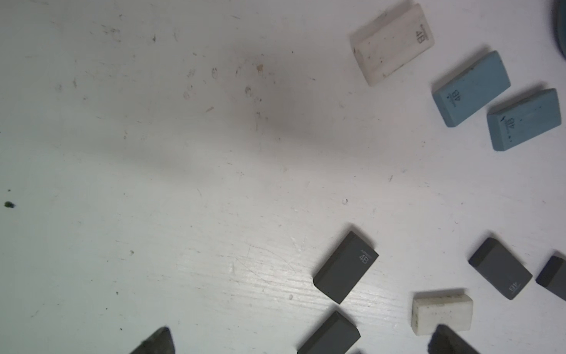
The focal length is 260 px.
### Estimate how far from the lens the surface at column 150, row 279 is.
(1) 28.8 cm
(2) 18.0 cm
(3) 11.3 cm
(2)

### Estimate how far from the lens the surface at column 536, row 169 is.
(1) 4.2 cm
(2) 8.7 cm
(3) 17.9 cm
(3)

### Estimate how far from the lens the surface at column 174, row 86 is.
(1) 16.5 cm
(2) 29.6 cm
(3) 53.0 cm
(1)

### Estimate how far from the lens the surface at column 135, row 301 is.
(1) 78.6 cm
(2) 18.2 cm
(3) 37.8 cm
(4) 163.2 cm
(2)

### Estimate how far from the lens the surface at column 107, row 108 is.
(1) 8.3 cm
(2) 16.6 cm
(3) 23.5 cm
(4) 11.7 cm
(2)

